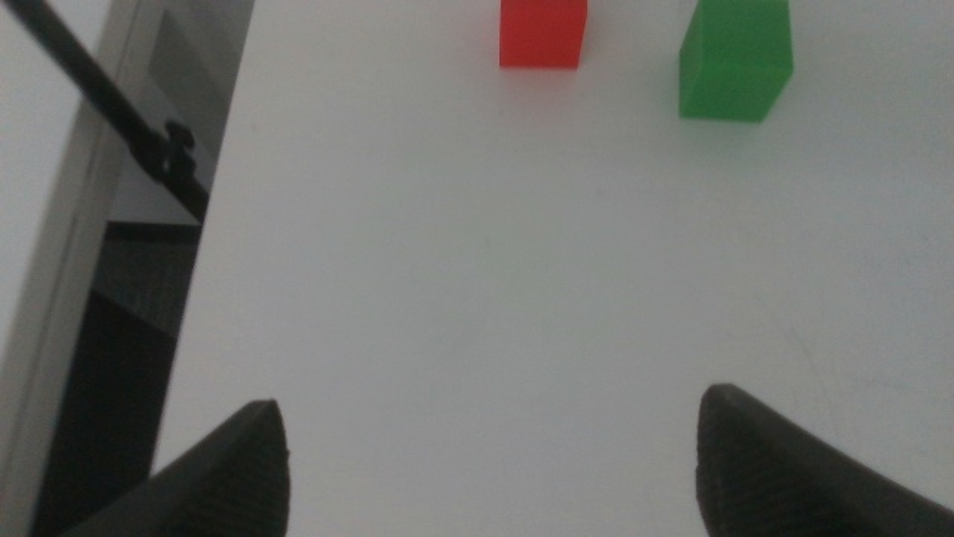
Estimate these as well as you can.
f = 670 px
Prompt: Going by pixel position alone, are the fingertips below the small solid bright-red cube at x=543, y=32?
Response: Yes

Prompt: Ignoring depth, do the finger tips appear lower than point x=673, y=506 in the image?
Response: No

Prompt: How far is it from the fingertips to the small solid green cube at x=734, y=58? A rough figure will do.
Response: About 32 centimeters

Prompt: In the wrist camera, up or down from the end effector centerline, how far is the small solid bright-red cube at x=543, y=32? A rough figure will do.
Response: 5 centimeters up

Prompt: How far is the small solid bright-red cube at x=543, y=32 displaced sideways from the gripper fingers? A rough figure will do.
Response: 4 centimeters to the right

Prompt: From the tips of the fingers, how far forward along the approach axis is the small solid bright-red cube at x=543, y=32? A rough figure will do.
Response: About 33 centimeters

